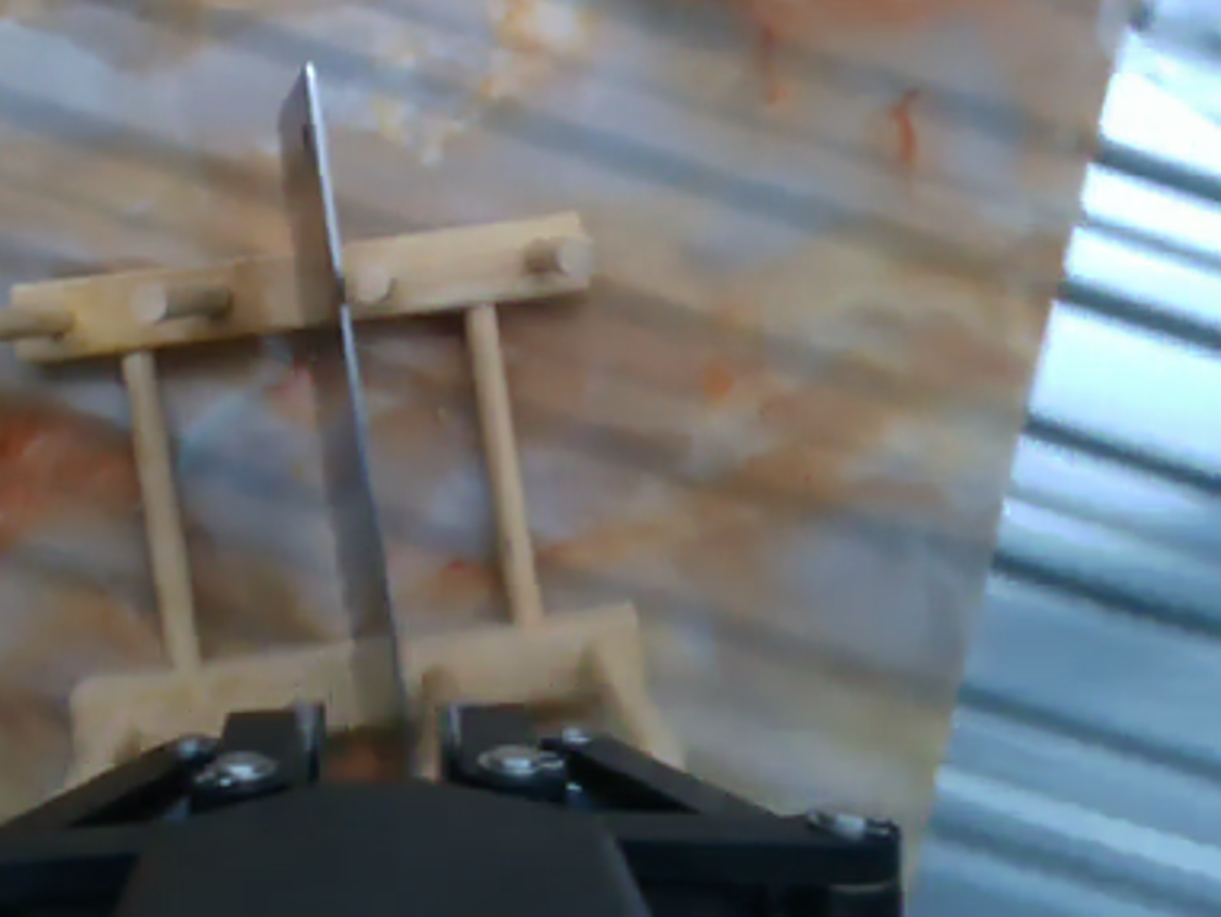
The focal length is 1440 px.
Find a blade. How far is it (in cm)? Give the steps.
Position in the image: (308, 167)
Opposite edges: (294, 90), (383, 716)
Size in the image = √((383 − 294)² + (716 − 90)²) = 632 px
Physical size ≈ 17.0 cm
Distance from the camera = focal length × physical size ÷ size in the image = 1440 × 17.0 ÷ 632 = 38.7 cm
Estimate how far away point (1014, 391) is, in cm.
39.4
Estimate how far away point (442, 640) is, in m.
0.39
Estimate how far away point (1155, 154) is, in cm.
39.3
